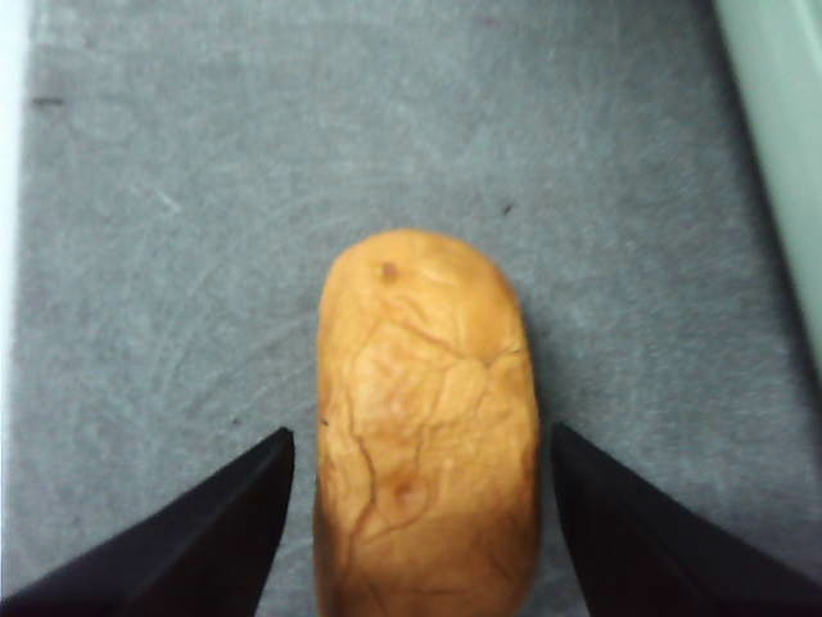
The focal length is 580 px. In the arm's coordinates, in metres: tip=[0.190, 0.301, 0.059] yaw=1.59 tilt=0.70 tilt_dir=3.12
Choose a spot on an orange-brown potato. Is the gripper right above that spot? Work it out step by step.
Orange-brown potato: pixel (427, 517)
Going straight down, the gripper lands at: (426, 445)
Offset right in the image ≈ 0.000 m
Offset up in the image ≈ -0.014 m
Image right, in the arm's axes = (cos(yaw), sin(yaw)) = (cos(1.59), sin(1.59)) = (-0.019, 1.000)
Image up, in the arm's axes = (-sin(yaw), cos(yaw)) = (-1.000, -0.019)
Move = offset right × image right + offset up × image up = 0.000 × (-0.019, 1.000) + (-0.014) × (-1.000, -0.019) = (0.014, 0.000) m
Target = tip + move = (0.190, 0.301) + (0.014, 0.000) = (0.204, 0.301) m
Length of the move = √(0.014² + 0.000²) = 0.014 m
Lined up (within 0.02 m)? 0.014 < 0.02, so yes
